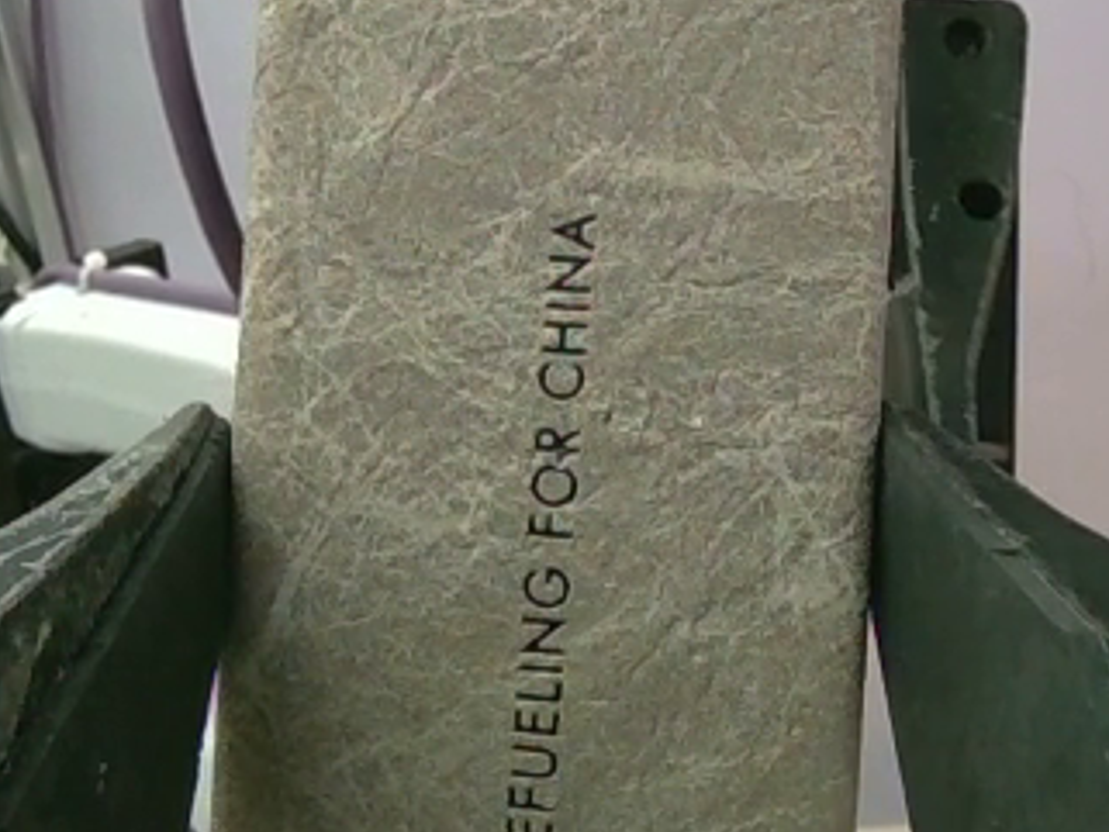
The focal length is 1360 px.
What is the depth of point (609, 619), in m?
0.131
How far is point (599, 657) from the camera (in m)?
0.131
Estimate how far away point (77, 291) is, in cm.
48.2
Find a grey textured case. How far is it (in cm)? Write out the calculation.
Location: (578, 115)
Edges: (236, 412), (870, 446)
Size in pixels = √((870 − 236)² + (446 − 412)²) = 635 px
Real size ≈ 6.2 cm
Distance = focal length × real size ÷ size in pixels = 1360 × 6.2 ÷ 635 = 13.3 cm
